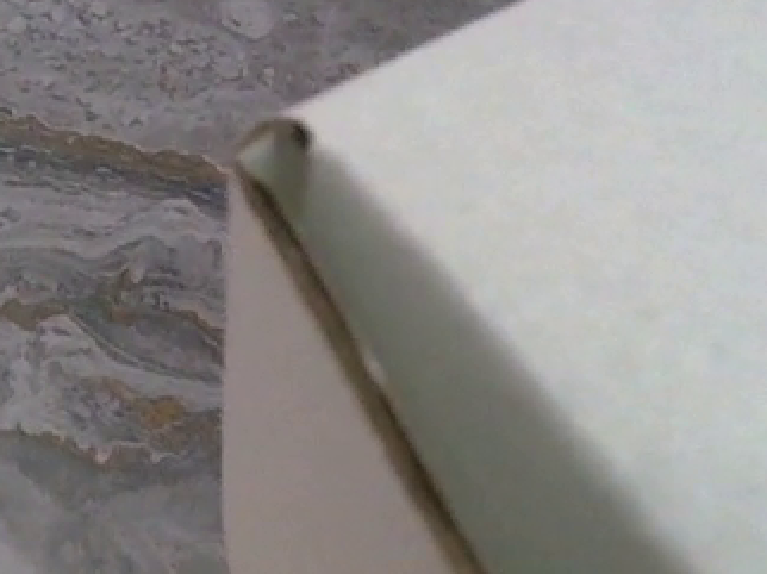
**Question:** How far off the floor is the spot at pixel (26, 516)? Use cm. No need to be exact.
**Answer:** 0

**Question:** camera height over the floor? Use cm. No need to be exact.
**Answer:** 15

